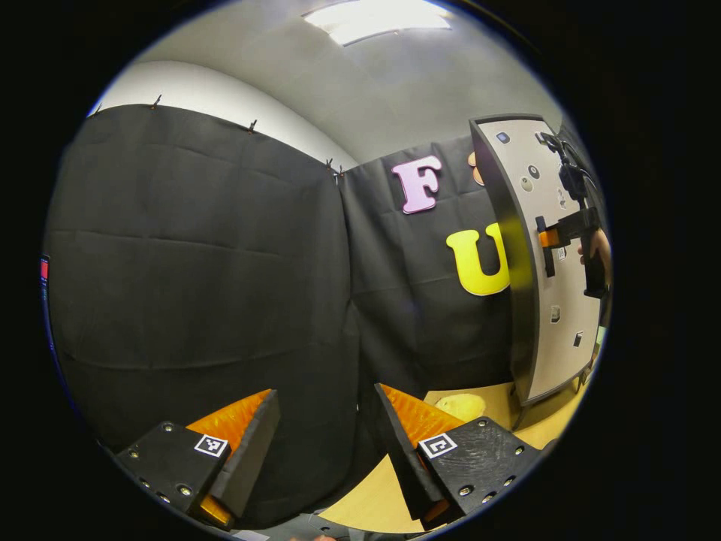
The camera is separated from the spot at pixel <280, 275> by 1179 millimetres.
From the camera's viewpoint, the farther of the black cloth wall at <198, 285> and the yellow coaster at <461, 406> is the black cloth wall.
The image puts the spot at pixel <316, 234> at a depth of 1452 millimetres.
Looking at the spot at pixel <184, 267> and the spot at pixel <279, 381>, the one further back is the spot at pixel <279, 381>.
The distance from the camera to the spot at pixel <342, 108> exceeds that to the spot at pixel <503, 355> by 1457 millimetres.
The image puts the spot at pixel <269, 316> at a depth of 1075 millimetres.
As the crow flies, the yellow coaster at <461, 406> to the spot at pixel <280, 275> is 1057 millimetres.
